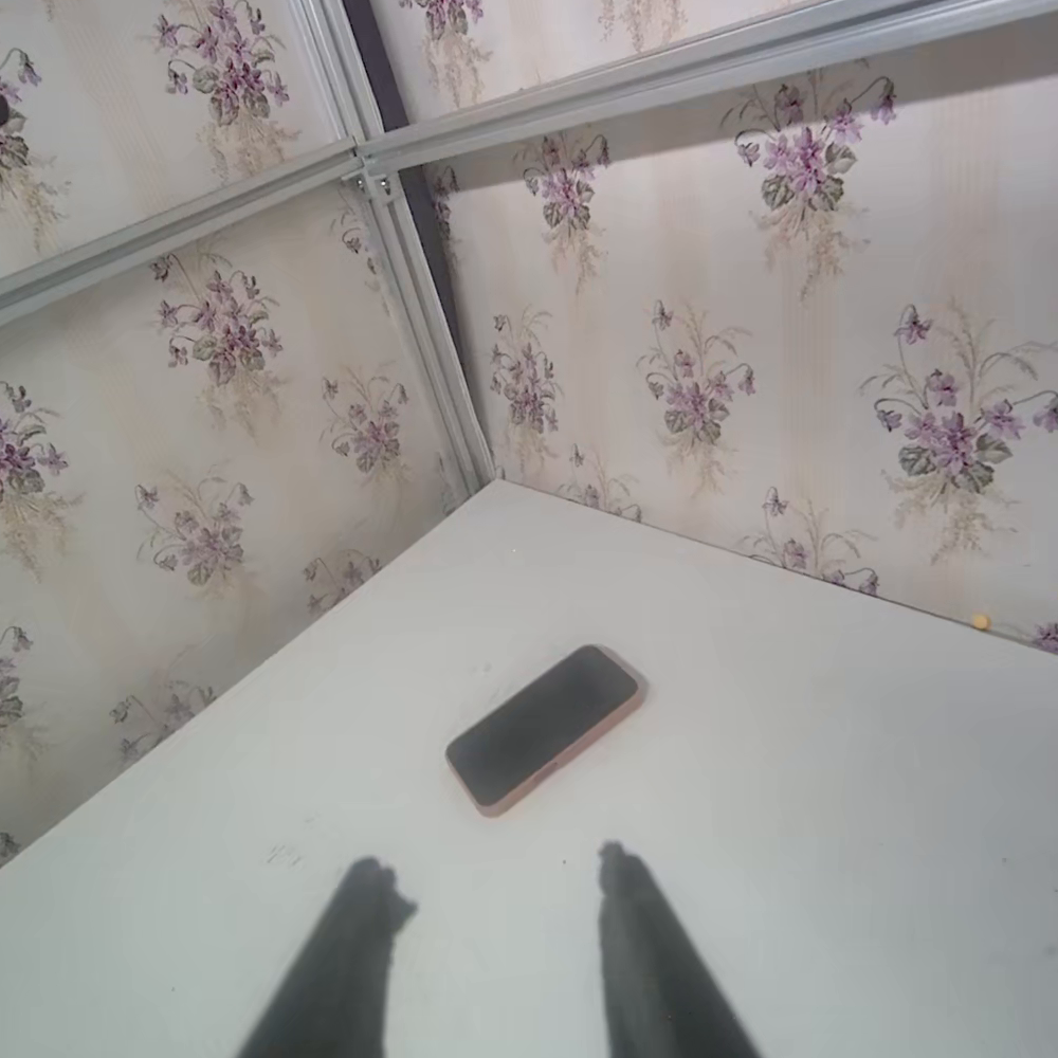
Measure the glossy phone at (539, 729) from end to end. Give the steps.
True size ≈ 15.0 cm
Edges: (464, 786), (623, 667)
Size in pixels = sqrt((623 - 464)^2 + (786 - 667)^2) = 199 px
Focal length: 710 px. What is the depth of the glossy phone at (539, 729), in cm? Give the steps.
Depth = focal length * true size / size in pixels = 710 * 15.0 / 199 = 53.5 cm
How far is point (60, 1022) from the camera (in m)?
0.478
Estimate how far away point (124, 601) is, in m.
0.706
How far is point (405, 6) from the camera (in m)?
0.712
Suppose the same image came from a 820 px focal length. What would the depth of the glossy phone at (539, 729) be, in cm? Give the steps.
Depth = focal length * true size / size in pixels = 820 * 15.0 / 199 = 61.8 cm
